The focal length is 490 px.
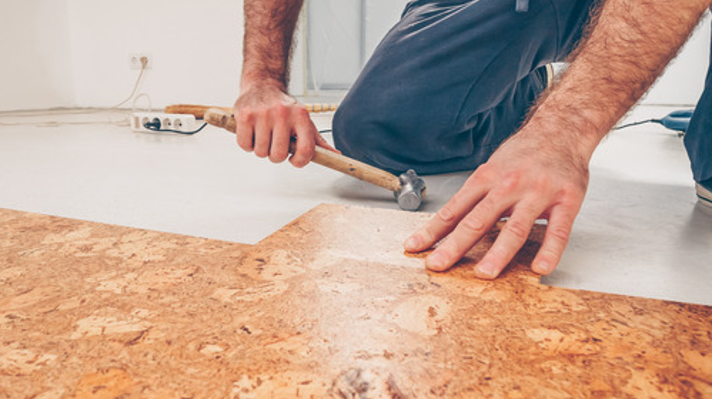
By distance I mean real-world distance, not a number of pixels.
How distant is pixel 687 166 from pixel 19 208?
188 cm

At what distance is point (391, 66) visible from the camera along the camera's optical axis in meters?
1.36

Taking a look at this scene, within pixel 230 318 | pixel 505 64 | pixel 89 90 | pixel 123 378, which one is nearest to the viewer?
pixel 123 378

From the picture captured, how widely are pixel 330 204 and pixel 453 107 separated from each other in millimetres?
503

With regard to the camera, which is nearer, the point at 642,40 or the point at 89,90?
the point at 642,40

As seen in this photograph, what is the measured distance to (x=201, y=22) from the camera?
3.32m

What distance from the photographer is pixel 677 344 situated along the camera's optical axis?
0.52 meters

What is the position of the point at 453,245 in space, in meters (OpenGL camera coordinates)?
(0.13, -0.06, -0.68)

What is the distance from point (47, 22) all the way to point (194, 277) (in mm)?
3869

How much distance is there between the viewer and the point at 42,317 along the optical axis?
0.54 metres

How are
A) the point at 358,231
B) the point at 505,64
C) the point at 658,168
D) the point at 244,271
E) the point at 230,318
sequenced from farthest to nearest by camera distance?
the point at 658,168, the point at 505,64, the point at 358,231, the point at 244,271, the point at 230,318

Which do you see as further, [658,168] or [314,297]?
[658,168]

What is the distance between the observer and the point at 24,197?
1.11 m

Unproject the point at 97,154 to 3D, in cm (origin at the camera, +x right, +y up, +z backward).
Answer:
(-94, 16, -173)

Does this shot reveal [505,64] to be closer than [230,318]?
No

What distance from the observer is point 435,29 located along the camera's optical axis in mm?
1326

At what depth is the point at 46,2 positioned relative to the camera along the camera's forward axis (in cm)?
351

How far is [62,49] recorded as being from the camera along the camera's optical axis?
365cm

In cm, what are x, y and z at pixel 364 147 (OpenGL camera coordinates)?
(2, 15, -140)

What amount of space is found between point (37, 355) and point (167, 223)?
0.49m

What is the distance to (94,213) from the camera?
1.00m

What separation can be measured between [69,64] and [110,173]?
9.67ft

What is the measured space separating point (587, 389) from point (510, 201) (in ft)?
0.90
